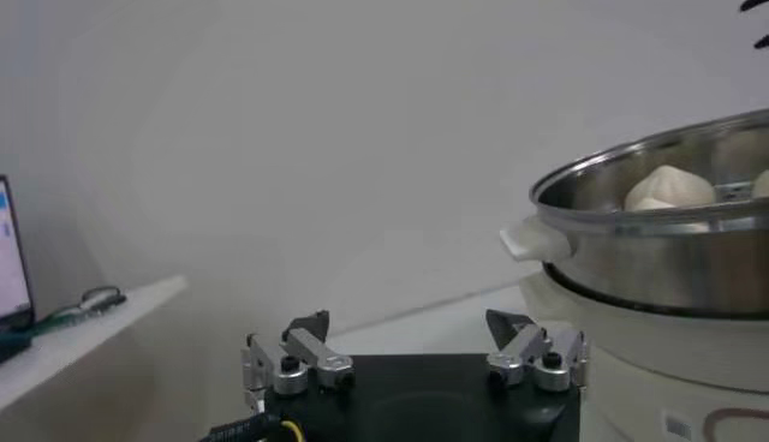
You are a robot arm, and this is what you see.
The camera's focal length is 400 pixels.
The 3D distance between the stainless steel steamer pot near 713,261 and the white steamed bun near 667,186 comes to 18.1 cm.
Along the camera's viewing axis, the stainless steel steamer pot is 22.8 cm out.
